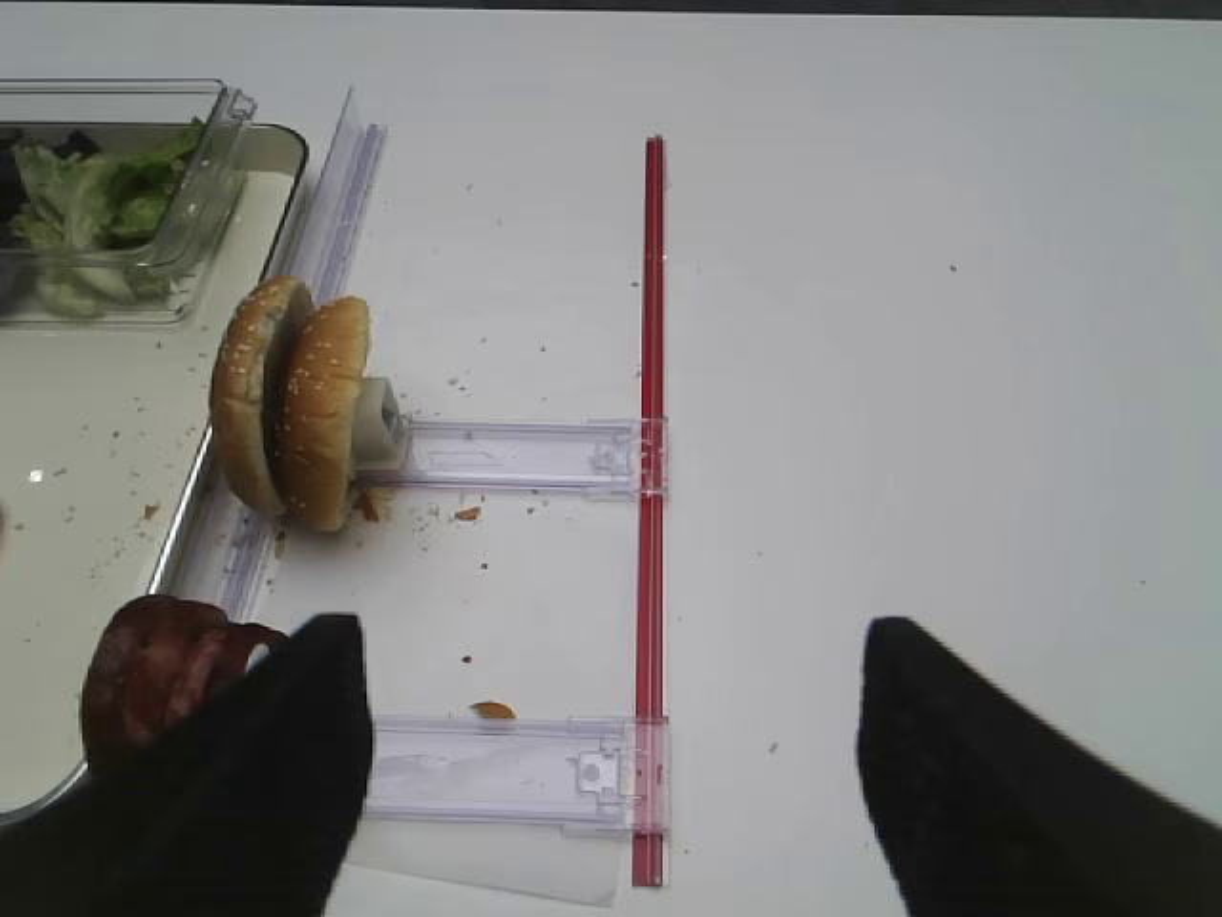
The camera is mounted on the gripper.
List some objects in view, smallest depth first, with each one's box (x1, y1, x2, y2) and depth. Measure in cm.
- brown sausage: [80, 596, 283, 774]; 28.6 cm
- red rod: [632, 136, 666, 886]; 31.4 cm
- sesame burger bun: [210, 277, 313, 516]; 32.5 cm
- sesame burger bun: [277, 296, 370, 531]; 33.9 cm
- metal tray: [0, 124, 307, 823]; 40.9 cm
- green lettuce: [10, 120, 202, 315]; 46.3 cm
- clear plastic container: [0, 80, 254, 323]; 46.9 cm

